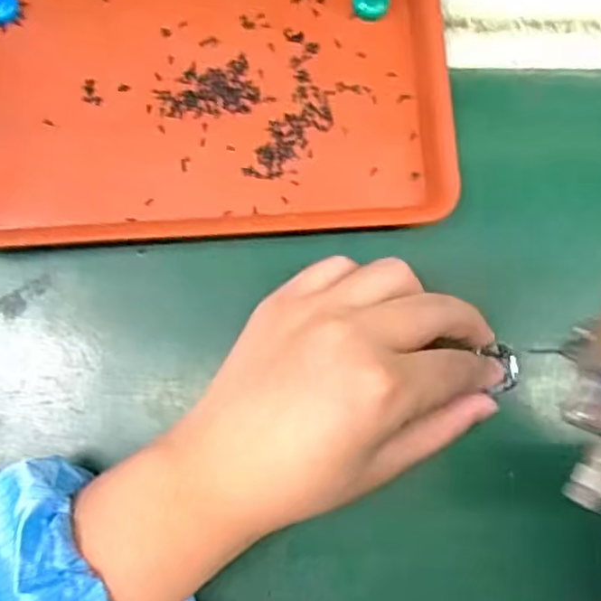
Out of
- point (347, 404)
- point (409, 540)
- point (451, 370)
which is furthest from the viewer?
point (409, 540)

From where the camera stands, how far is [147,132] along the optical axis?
1.066 ft

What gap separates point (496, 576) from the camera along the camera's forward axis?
0.32 meters

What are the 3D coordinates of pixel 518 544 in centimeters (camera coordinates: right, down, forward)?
(10.6, 11.9, 31.5)

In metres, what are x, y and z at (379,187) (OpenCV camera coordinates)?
(0.039, -0.056, 0.325)

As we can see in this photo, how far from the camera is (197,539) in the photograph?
0.825 feet

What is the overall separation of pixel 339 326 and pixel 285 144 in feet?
0.38

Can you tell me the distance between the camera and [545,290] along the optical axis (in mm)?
323

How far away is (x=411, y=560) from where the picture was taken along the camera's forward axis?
0.31 metres

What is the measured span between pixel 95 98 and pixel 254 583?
241mm

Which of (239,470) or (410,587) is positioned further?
(410,587)

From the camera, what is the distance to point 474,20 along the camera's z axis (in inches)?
13.44

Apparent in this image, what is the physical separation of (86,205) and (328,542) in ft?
0.64

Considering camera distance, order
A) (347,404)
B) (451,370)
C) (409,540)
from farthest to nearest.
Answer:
1. (409,540)
2. (451,370)
3. (347,404)

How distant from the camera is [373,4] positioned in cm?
33.3

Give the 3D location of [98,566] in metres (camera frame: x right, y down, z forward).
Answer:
(-0.075, 0.099, 0.247)

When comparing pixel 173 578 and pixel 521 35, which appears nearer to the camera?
pixel 173 578

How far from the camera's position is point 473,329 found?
0.29 meters

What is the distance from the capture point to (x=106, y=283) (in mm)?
319

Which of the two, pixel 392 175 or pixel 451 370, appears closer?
pixel 451 370

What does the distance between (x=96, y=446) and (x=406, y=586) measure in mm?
162

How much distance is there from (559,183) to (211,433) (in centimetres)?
20.9

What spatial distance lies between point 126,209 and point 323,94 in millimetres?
113
